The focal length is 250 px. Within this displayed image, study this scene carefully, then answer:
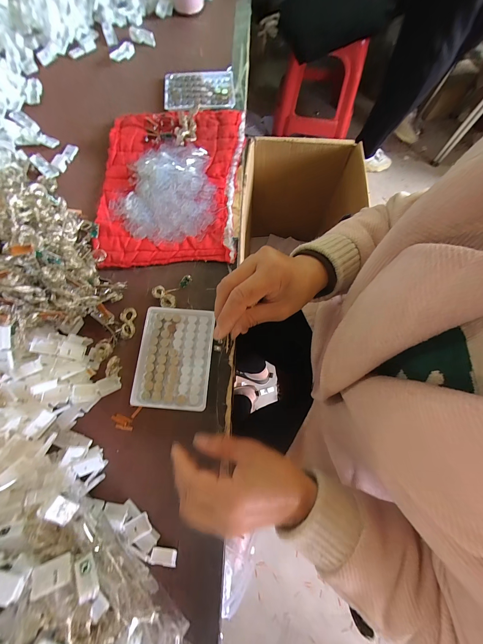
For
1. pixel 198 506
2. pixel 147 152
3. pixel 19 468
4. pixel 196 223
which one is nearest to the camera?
pixel 198 506

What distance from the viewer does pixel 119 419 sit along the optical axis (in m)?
0.322

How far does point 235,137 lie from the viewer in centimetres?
44.7

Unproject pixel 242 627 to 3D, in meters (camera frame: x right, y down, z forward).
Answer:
(0.003, 1.008, 0.840)

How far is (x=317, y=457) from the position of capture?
399 millimetres

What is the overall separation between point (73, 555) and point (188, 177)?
481 mm

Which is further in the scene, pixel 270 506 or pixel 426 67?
pixel 426 67

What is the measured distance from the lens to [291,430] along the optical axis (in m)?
0.735

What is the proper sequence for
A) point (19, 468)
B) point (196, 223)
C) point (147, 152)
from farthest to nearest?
point (147, 152), point (196, 223), point (19, 468)

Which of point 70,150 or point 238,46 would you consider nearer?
point 70,150

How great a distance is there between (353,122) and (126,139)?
1.347 metres

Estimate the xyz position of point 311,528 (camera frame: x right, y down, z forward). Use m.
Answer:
(0.061, 0.181, 0.223)

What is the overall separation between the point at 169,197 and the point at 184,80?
280 millimetres

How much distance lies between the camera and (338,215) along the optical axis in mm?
1017

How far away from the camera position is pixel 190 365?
1.094 feet

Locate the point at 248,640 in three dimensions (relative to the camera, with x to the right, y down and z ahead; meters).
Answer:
(0.023, 1.044, 0.832)

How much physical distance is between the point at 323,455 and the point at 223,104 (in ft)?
2.108

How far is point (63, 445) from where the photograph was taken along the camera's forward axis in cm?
30.3

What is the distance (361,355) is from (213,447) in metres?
0.169

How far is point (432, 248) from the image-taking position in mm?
192

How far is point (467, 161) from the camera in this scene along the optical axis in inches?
7.71

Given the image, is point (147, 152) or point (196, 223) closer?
point (196, 223)

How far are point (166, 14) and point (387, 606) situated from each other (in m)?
1.074
